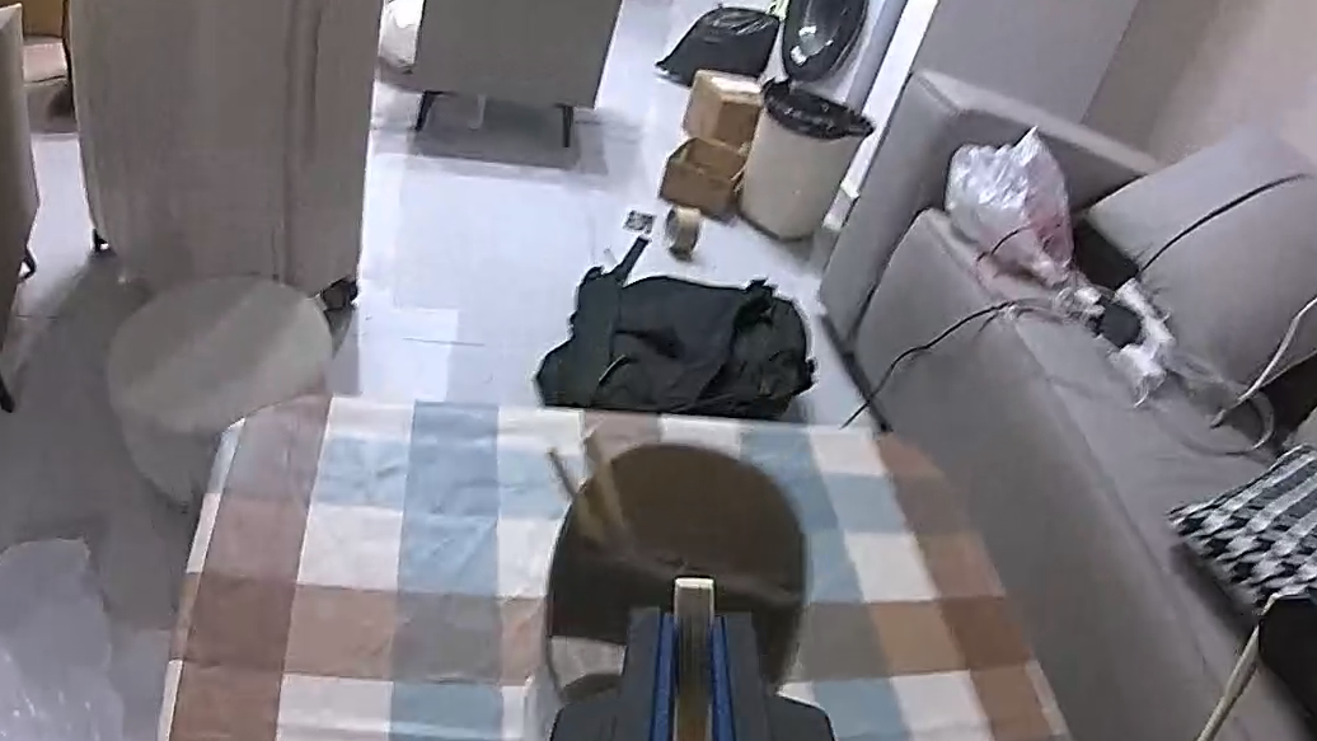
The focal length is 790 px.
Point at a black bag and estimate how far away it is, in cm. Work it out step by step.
Position in the image: (656, 343)
Edges: (571, 321), (807, 336)
Apparent size = √((807 - 571)² + (336 - 321)²) = 236 px
Physical size ≈ 35.8 cm
Distance = focal length × physical size / apparent size = 790 × 35.8 / 236 = 119.8 cm
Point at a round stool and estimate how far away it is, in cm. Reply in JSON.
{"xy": [218, 350], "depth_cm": 75.4}
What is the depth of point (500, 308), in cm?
123.8
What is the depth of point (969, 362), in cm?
99.5
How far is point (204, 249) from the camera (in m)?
0.826
